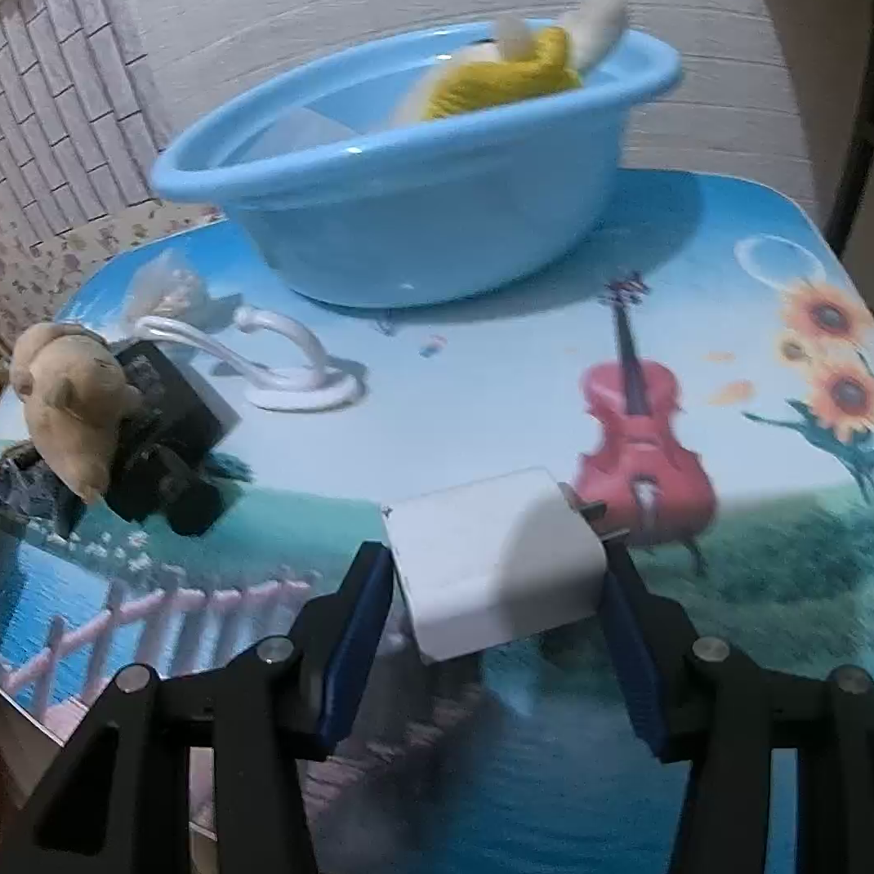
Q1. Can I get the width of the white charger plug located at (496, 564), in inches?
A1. 1.7 inches

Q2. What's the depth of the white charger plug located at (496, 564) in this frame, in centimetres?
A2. 10.4 centimetres

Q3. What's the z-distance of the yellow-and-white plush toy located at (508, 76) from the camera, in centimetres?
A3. 11.9 centimetres

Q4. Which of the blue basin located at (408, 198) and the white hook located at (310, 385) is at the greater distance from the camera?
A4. The white hook

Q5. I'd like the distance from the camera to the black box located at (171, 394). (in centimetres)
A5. 17.9 centimetres

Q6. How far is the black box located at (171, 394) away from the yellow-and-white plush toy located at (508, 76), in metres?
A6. 0.175 metres

